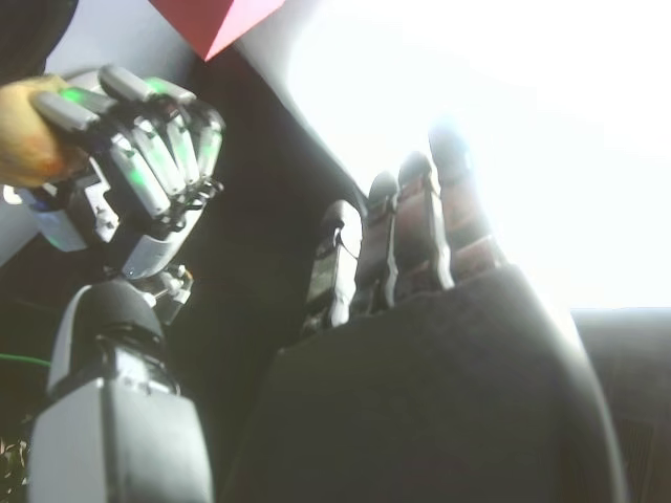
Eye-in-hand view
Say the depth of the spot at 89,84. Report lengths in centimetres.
32.0cm
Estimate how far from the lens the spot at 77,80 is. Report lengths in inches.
12.5in
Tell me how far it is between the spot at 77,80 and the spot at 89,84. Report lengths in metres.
0.012m
